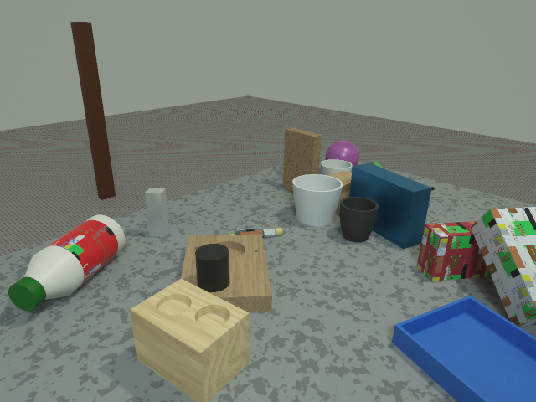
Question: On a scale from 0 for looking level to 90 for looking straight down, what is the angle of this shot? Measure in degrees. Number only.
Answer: 23

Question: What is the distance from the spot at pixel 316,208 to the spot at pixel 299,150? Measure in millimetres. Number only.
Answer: 140

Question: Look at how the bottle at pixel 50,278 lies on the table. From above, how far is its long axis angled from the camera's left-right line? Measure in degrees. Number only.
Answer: 76

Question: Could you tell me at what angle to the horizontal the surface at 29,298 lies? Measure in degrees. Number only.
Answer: 89

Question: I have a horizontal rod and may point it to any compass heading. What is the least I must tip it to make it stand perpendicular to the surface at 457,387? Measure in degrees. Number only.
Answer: 0

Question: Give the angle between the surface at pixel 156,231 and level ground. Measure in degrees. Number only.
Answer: 90

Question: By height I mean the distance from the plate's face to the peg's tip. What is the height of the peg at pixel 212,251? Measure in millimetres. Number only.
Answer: 37

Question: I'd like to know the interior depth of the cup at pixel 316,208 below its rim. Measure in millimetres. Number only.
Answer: 56

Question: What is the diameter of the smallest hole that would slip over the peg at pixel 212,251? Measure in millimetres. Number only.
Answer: 34

